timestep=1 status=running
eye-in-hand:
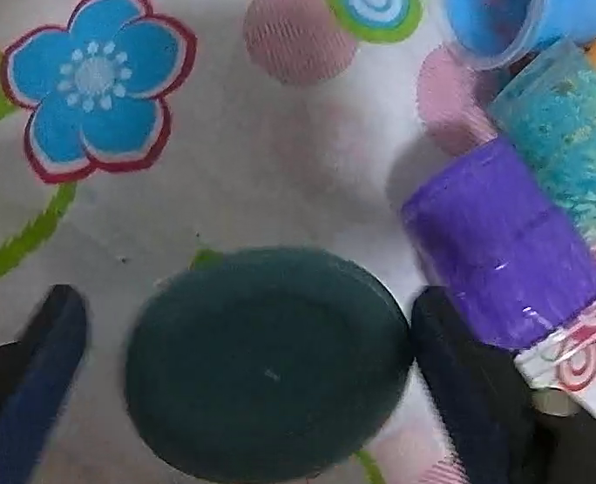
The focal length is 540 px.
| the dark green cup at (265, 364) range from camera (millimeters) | 110 |
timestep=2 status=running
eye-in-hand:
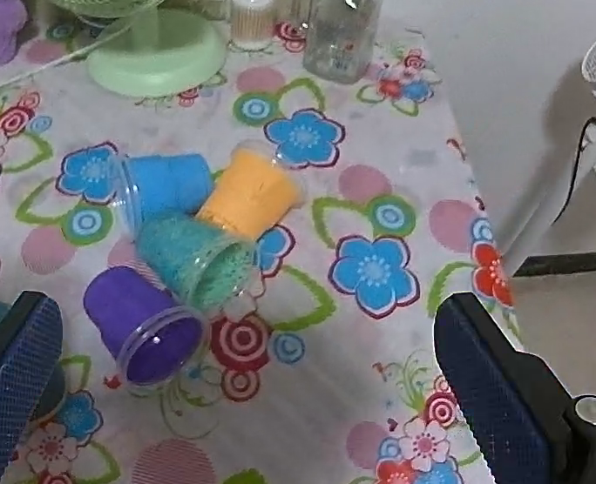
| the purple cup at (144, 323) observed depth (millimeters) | 343 |
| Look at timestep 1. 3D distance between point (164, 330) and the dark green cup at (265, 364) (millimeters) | 22 |
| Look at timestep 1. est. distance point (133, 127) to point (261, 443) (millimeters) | 153 |
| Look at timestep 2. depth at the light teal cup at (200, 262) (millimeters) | 383 |
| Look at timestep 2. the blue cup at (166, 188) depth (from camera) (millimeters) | 435 |
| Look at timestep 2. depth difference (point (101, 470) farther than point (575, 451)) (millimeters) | 271 |
